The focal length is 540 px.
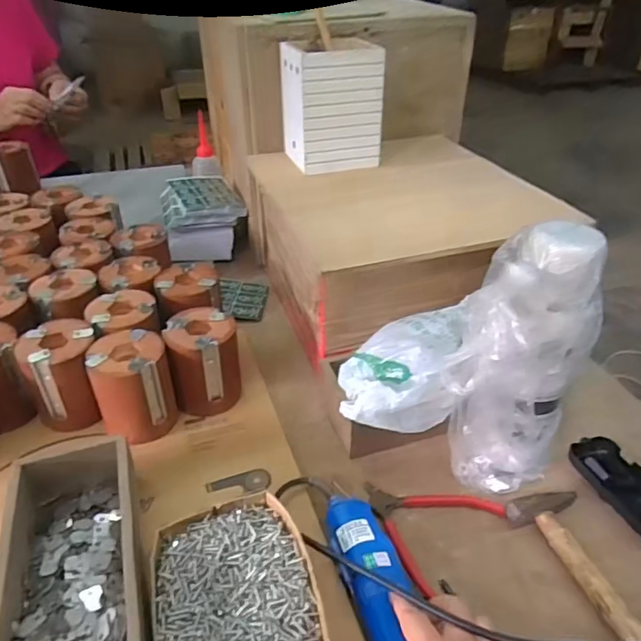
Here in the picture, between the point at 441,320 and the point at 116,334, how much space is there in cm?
35.0

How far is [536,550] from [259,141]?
24.37 inches

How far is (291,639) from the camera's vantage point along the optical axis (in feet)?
1.242

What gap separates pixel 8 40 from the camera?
1267 mm

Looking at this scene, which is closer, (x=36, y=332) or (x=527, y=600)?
(x=527, y=600)

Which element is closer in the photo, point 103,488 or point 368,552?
point 368,552

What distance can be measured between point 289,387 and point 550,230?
1.147ft

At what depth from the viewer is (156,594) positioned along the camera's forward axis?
1.334 feet

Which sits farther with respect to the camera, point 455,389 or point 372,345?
point 372,345

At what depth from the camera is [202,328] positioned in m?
0.600

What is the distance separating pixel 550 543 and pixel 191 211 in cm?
66.3

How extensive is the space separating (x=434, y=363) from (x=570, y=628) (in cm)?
24.1

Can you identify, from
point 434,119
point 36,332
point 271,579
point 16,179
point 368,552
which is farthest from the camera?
point 16,179

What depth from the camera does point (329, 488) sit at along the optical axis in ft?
1.720

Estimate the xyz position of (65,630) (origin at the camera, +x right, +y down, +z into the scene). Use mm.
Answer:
(-186, 226, 392)

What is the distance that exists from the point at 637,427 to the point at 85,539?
1.897ft

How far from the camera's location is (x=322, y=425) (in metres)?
0.619

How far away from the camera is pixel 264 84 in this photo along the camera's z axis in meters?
0.727

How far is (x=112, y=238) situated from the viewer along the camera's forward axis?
30.02 inches

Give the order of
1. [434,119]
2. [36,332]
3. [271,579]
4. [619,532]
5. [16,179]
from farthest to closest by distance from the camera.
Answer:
1. [16,179]
2. [434,119]
3. [36,332]
4. [619,532]
5. [271,579]

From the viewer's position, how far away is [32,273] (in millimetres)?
684

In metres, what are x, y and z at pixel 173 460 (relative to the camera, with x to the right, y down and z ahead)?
(-0.153, 0.146, 0.559)

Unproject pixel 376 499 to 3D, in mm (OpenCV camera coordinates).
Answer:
(56, 177, 530)
